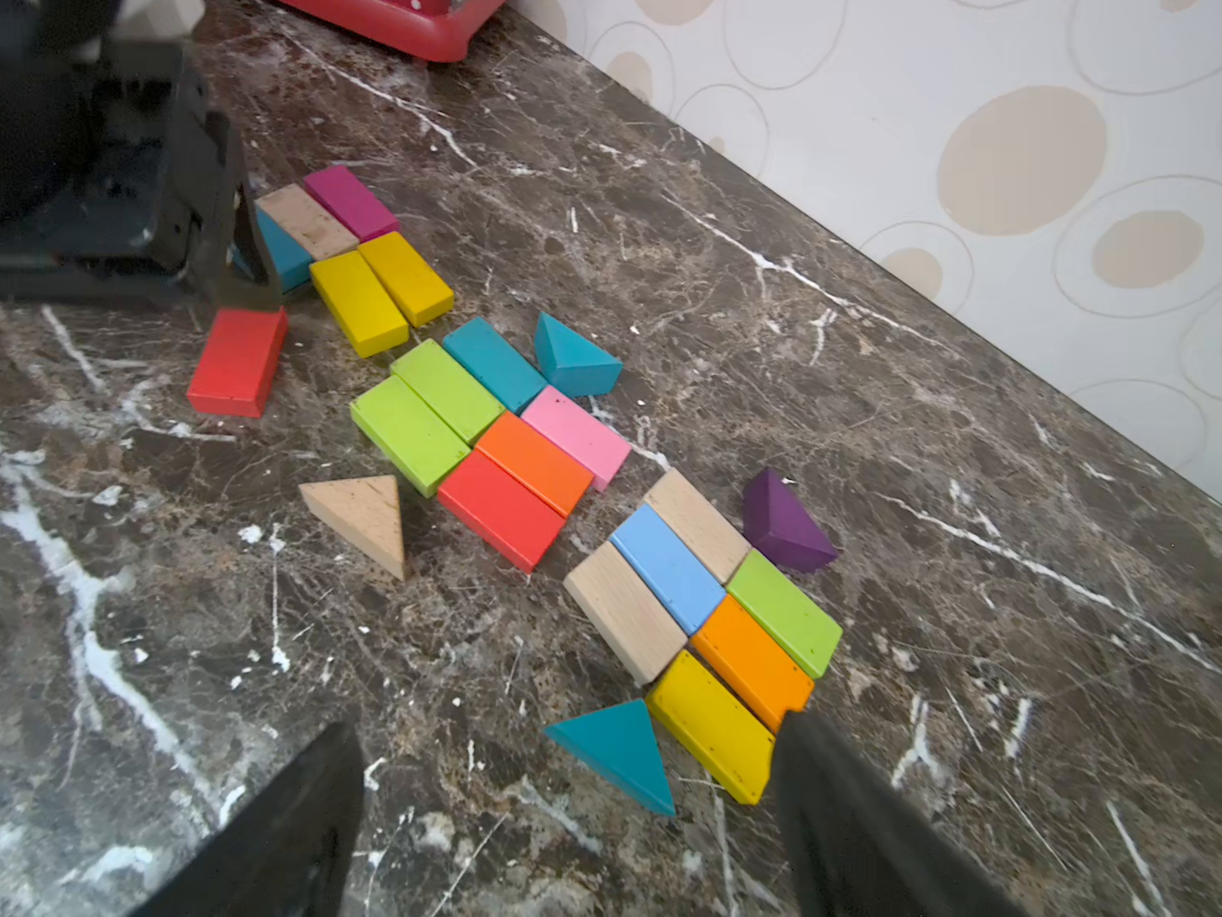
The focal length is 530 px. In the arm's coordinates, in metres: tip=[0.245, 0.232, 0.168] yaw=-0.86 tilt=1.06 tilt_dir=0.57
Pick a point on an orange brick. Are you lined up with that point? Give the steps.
Orange brick: at (735, 643)
Where the gripper would land if lowered straight down: (485, 779)
Gap right in the picture ≈ 0.116 m
Gap up in the picture ≈ 0.055 m
Picture right, in the arm's axes = (cos(yaw), sin(yaw)) = (cos(-0.86), sin(-0.86)) = (0.652, -0.758)
Picture up, in the arm's axes = (-sin(yaw), cos(yaw)) = (0.758, 0.652)
Move = gap right × picture right + gap up × picture up = 0.116 × (0.652, -0.758) + 0.055 × (0.758, 0.652) = (0.117, -0.052) m
Target = tip + move = (0.245, 0.232) + (0.117, -0.052) = (0.362, 0.180) m
Length of the move = √(0.117² + (-0.052)²) = 0.128 m
Lined up (within 0.02 m)? 0.128 ≥ 0.02, so no
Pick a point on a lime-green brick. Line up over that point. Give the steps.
Lime-green brick: at (760, 587)
Where the gripper would land if lowered straight down: (485, 779)
Gap right in the picture ≈ 0.135 m
Gap up in the picture ≈ 0.083 m
Picture right, in the arm's axes = (cos(yaw), sin(yaw)) = (cos(-0.86), sin(-0.86)) = (0.652, -0.758)
Picture up, in the arm's axes = (-sin(yaw), cos(yaw)) = (0.758, 0.652)
Move = gap right × picture right + gap up × picture up = 0.135 × (0.652, -0.758) + 0.083 × (0.758, 0.652) = (0.151, -0.048) m
Target = tip + move = (0.245, 0.232) + (0.151, -0.048) = (0.396, 0.184) m
Length of the move = √(0.151² + (-0.048)²) = 0.158 m
Lined up already (within 0.02 m)? 0.158 ≥ 0.02, so no
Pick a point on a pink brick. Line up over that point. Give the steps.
Pink brick: at (556, 416)
Where the gripper would land if lowered straight down: (485, 779)
Gap right in the picture ≈ 0.022 m
Gap up in the picture ≈ 0.164 m
Picture right, in the arm's axes = (cos(yaw), sin(yaw)) = (cos(-0.86), sin(-0.86)) = (0.652, -0.758)
Picture up, in the arm's axes = (-sin(yaw), cos(yaw)) = (0.758, 0.652)
Move = gap right × picture right + gap up × picture up = 0.022 × (0.652, -0.758) + 0.164 × (0.758, 0.652) = (0.139, 0.090) m
Target = tip + move = (0.245, 0.232) + (0.139, 0.090) = (0.384, 0.322) m
Length of the move = √(0.139² + 0.090²) = 0.166 m
Lined up already (within 0.02 m)? 0.166 ≥ 0.02, so no
